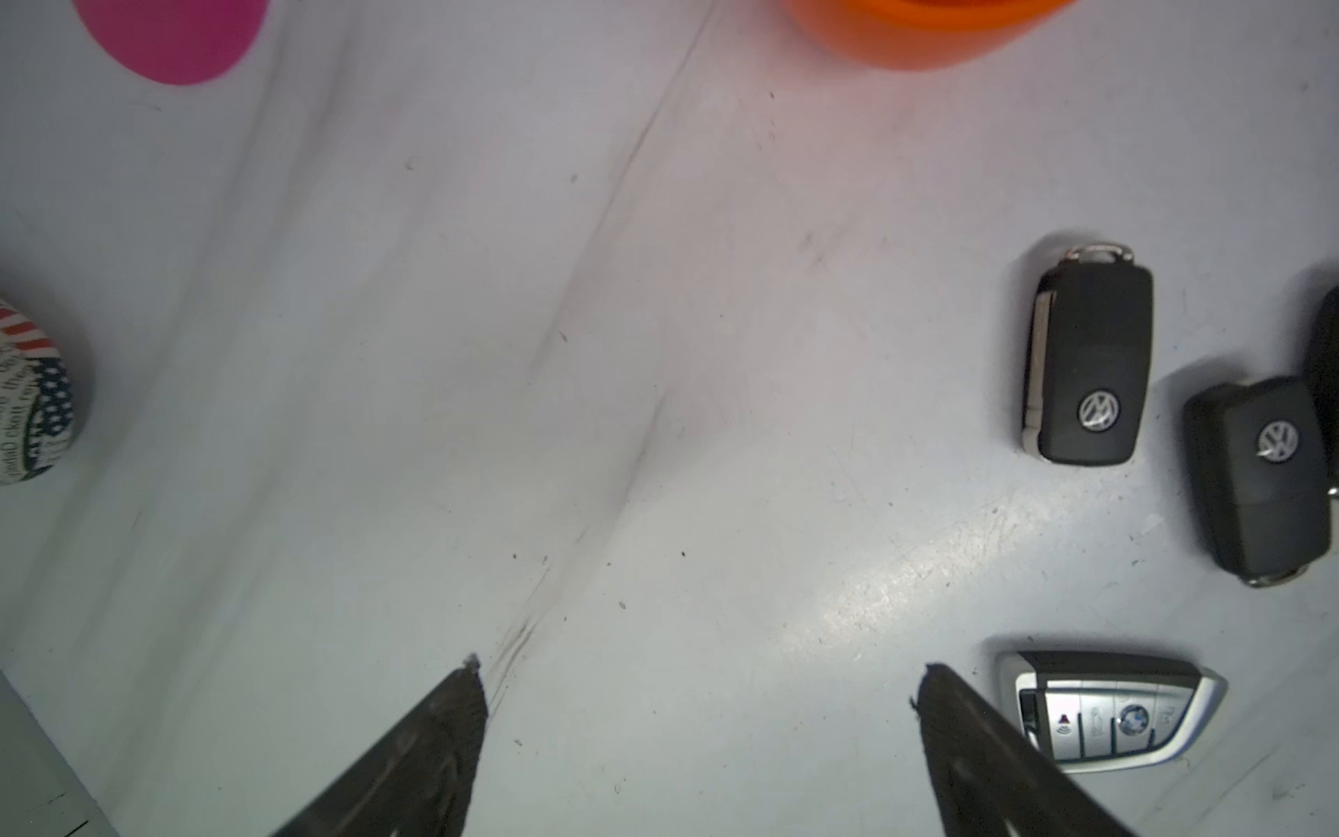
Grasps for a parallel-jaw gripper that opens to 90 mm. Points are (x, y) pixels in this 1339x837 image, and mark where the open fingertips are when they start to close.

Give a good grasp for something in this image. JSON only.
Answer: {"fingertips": [[1052, 481], [1071, 239]]}

